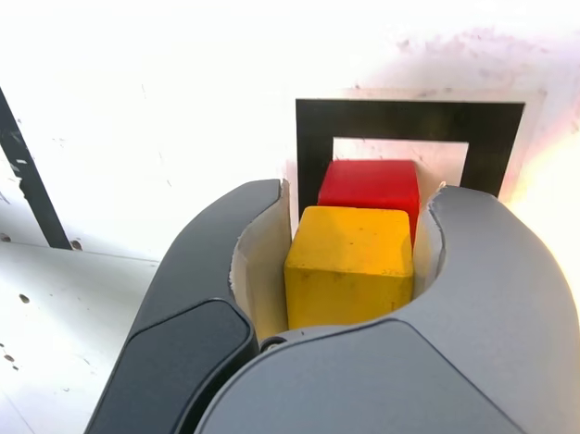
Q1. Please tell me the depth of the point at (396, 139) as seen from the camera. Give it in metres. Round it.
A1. 0.17

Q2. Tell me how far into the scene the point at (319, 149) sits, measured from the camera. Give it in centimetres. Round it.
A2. 18

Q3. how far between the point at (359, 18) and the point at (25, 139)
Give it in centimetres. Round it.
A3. 21

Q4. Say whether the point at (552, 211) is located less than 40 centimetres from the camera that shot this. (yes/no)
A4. Yes

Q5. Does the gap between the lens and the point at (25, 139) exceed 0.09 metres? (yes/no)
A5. Yes

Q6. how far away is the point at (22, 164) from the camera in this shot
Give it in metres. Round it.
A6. 0.23

